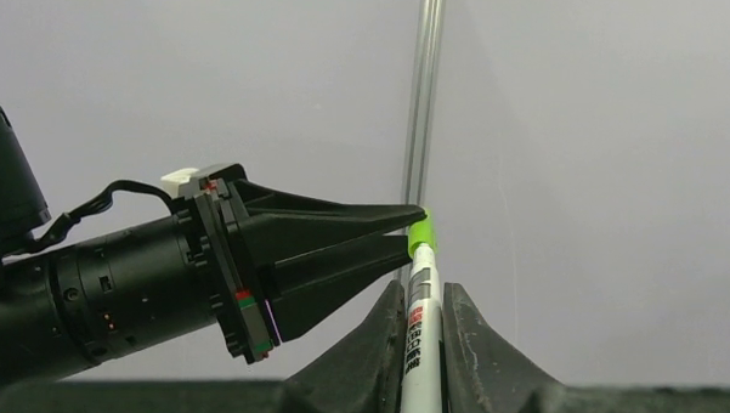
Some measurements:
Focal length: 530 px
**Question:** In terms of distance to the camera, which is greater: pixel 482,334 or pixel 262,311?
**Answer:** pixel 262,311

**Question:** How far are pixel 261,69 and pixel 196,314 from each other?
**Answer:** 0.552 metres

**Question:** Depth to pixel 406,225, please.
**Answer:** 0.244 metres

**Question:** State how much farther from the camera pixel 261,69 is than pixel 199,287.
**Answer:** 0.501 metres

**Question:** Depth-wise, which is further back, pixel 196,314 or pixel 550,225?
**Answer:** pixel 550,225

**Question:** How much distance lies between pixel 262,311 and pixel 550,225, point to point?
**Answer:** 0.619 metres

